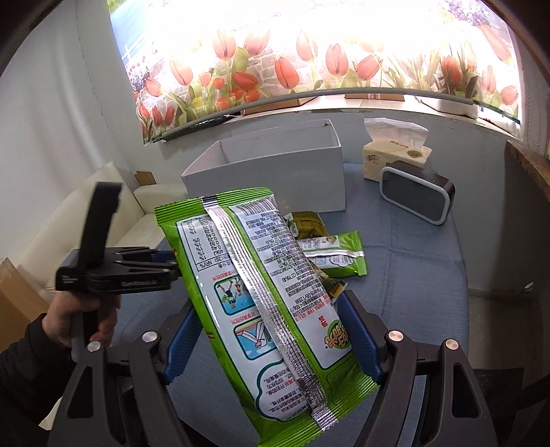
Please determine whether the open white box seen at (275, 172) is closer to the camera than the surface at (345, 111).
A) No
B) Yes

B)

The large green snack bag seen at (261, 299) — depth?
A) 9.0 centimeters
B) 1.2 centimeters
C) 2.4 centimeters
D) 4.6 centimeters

A)

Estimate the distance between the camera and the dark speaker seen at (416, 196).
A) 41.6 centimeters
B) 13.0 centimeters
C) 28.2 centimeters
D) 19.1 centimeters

C)

